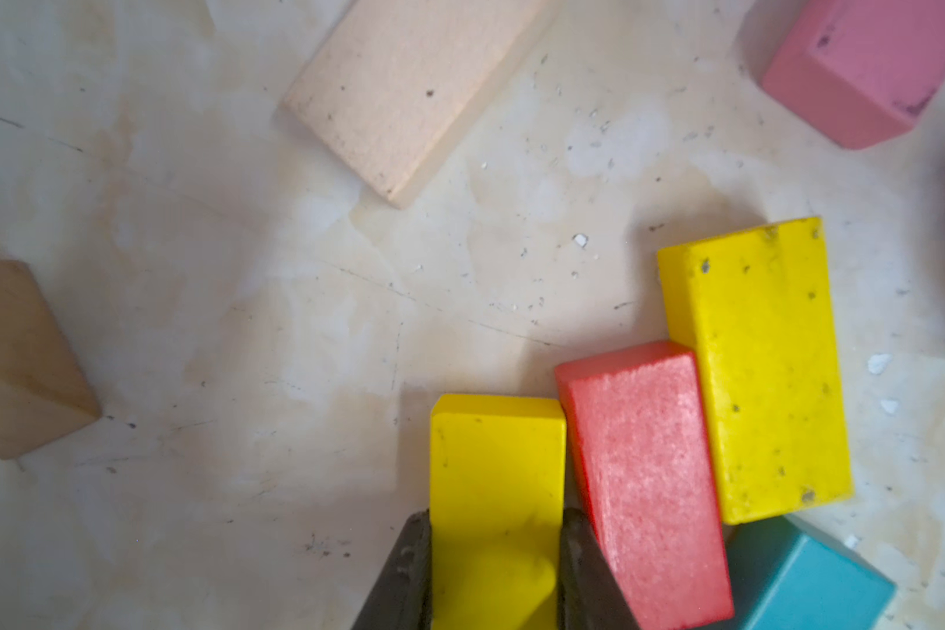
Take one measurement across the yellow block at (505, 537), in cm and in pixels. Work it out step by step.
True size ≈ 2.8 cm
Edges: (431, 535), (559, 539)
Size in pixels = √((559 − 431)² + (539 − 535)²) = 128 px
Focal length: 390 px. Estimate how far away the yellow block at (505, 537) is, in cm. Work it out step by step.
Distance = focal length × true size ÷ size in pixels = 390 × 2.8 ÷ 128 = 8.5 cm
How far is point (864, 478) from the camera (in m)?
0.103
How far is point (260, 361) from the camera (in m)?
0.097
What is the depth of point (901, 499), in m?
0.103
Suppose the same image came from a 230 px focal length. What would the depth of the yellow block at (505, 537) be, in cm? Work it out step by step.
Distance = focal length × true size ÷ size in pixels = 230 × 2.8 ÷ 128 = 5.0 cm
